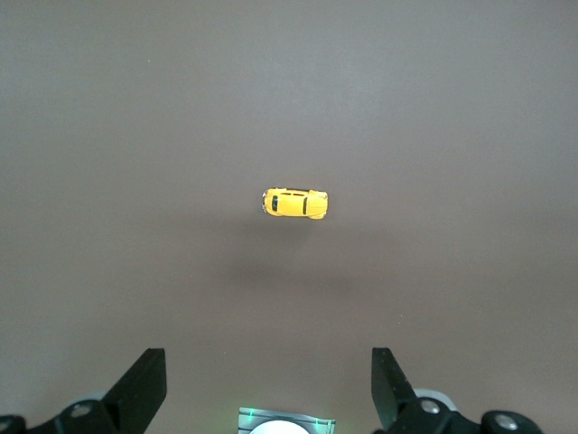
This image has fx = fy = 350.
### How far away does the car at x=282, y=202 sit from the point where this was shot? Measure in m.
That's 0.573 m.

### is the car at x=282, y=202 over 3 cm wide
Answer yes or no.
Yes.

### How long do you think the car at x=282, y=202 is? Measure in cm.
That's around 10.7 cm.

